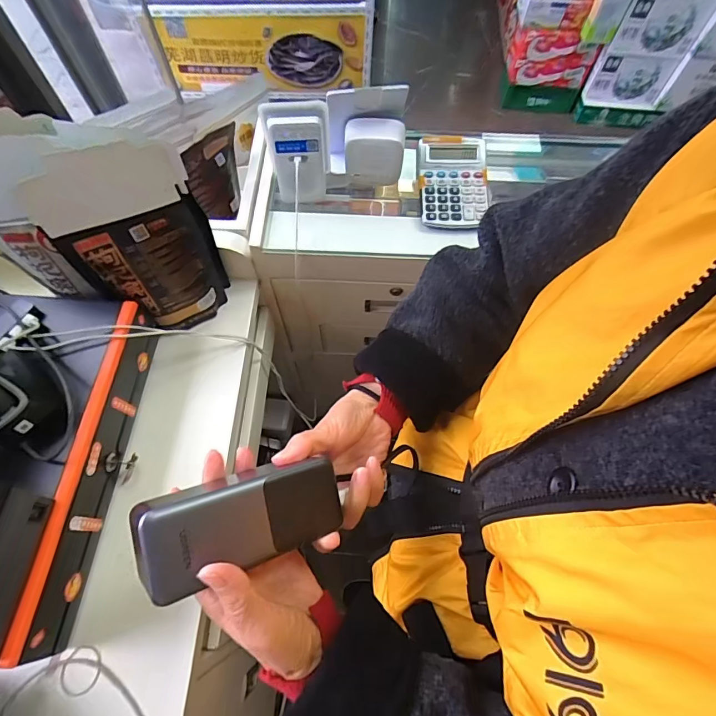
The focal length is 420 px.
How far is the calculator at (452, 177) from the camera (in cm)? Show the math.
Edges: (452, 136), (452, 229)
Real span ≈ 14.8 cm
Span in the image = 229 - 136 = 93 px
Distance from the camera = focal length · real span / span in the image = 420 · 14.8 / 93 = 66.8 cm
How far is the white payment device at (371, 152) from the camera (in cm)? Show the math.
Edges: (375, 118), (375, 187)
Real span ≈ 10.6 cm
Span in the image = 187 - 118 = 69 px
Distance from the camera = focal length · real span / span in the image = 420 · 10.6 / 69 = 64.5 cm
